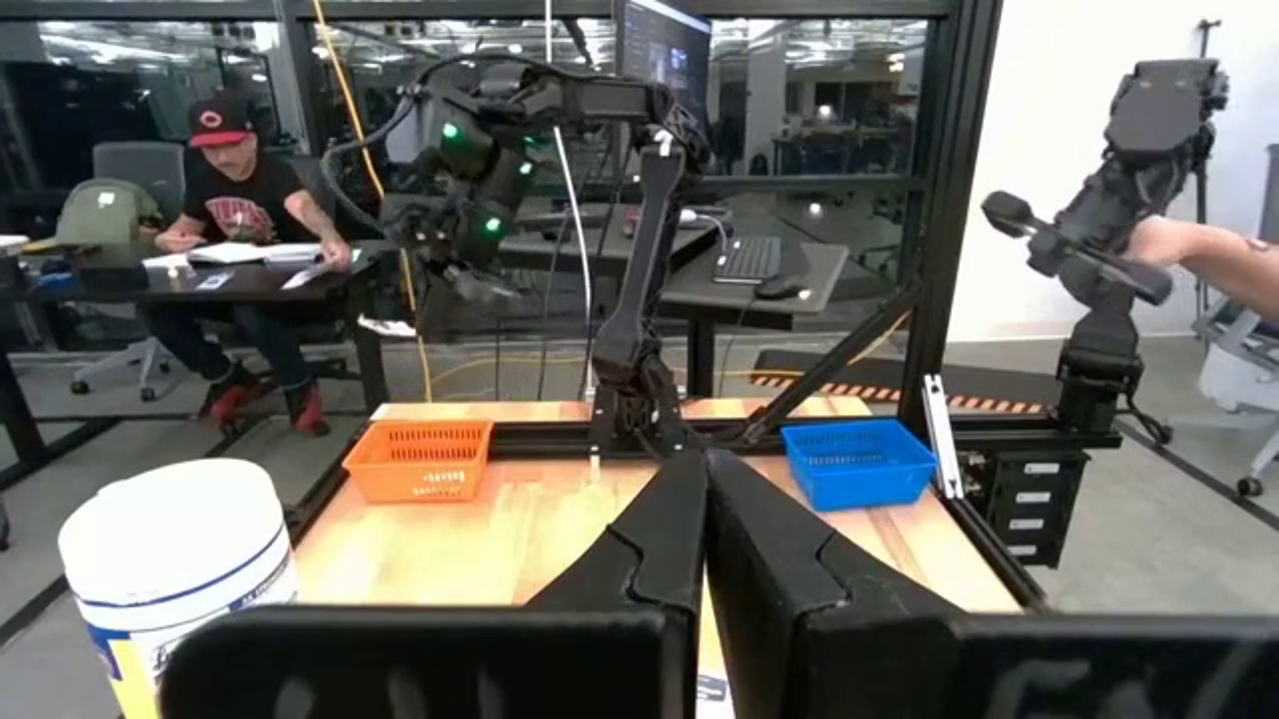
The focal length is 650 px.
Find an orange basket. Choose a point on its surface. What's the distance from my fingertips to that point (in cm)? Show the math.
Where the fingertips would meet: at (705, 479), depth ≈ 11.0 cm
Orange basket: at (410, 472), depth ≈ 73.1 cm
Ahead = object depth − fingertip depth = 73.1 − 11.0 = 62.1 cm
Right of the fingertips ≈ -27.6 cm
Down from the fingertips ≈ 10.1 cm
Distance = √(ahead² + right² + down²) = √(62.1² + (-27.6)² + 10.1²) = 68.7 cm
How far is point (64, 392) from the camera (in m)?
3.04
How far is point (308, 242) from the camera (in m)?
2.32
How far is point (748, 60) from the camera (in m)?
3.22
